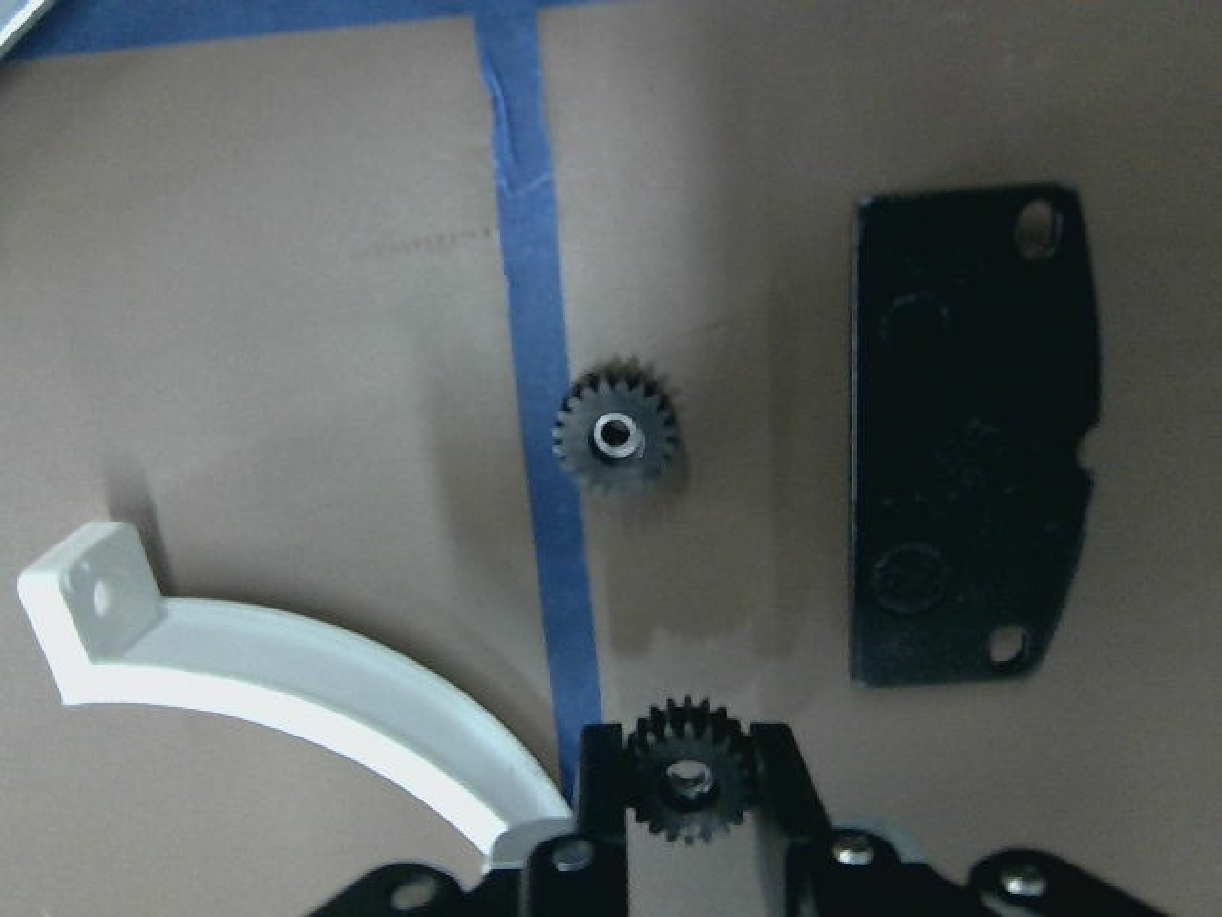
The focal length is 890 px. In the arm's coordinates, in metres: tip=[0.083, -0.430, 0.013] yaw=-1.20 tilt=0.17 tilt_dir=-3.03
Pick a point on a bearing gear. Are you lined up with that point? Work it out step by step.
Bearing gear: pixel (688, 789)
Where the gripper would land: (684, 779)
Offset right in the picture ≈ 0.000 m
Offset up in the picture ≈ 0.008 m
Picture right, in the arm's axes = (cos(yaw), sin(yaw)) = (cos(-1.20), sin(-1.20)) = (0.362, -0.932)
Picture up, in the arm's axes = (-sin(yaw), cos(yaw)) = (0.932, 0.362)
Move = offset right · picture right + offset up · picture up = 0.000 · (0.362, -0.932) + 0.008 · (0.932, 0.362) = (0.007, 0.003) m
Goal = tip + move = (0.083, -0.430) + (0.007, 0.003) = (0.090, -0.427) m
Length of the move = √(0.007² + 0.003²) = 0.008 m
Lined up (within 0.02 m)? 0.008 < 0.02, so yes
